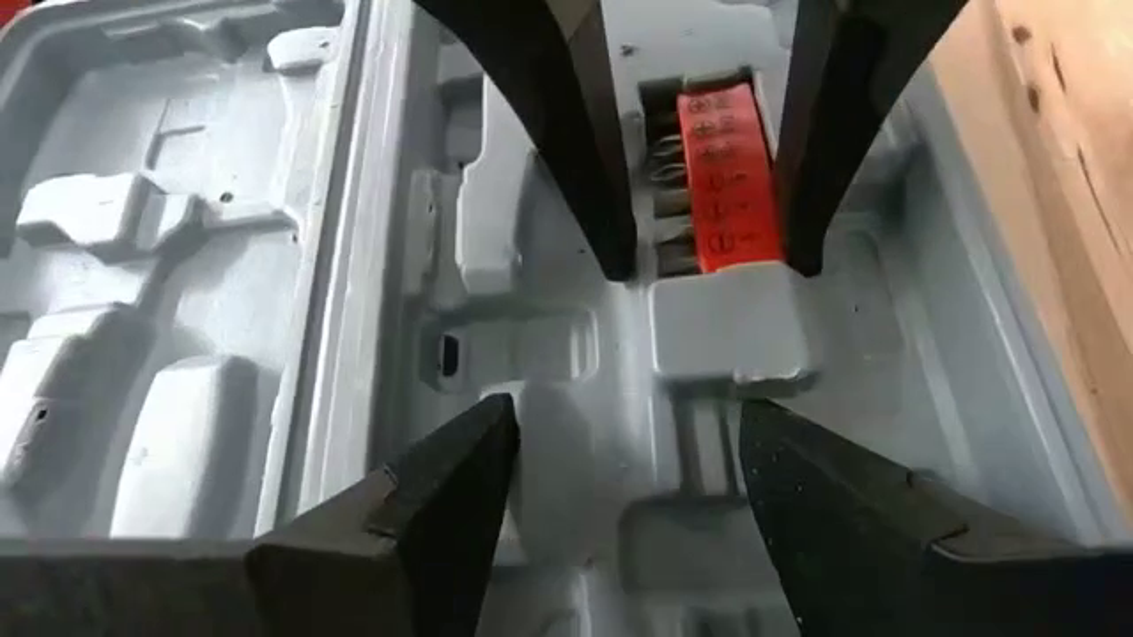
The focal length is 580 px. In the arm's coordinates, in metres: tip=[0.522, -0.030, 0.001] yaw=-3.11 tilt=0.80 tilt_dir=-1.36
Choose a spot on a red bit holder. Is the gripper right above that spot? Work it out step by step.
Red bit holder: pixel (719, 168)
Where the gripper would land: (624, 422)
Offset right in the image ≈ 0.024 m
Offset up in the image ≈ 0.051 m
Image right, in the arm's axes = (cos(yaw), sin(yaw)) = (cos(-3.11), sin(-3.11)) = (-1.000, -0.032)
Image up, in the arm's axes = (-sin(yaw), cos(yaw)) = (0.032, -1.000)
Move = offset right × image right + offset up × image up = 0.024 × (-1.000, -0.032) + 0.051 × (0.032, -1.000) = (-0.022, -0.052) m
Target = tip + move = (0.522, -0.030) + (-0.022, -0.052) = (0.500, -0.082) m
Distance to move = √((-0.022)² + (-0.052)²) = 0.056 m
Lined up (within 0.02 m)? 0.056 ≥ 0.02, so no
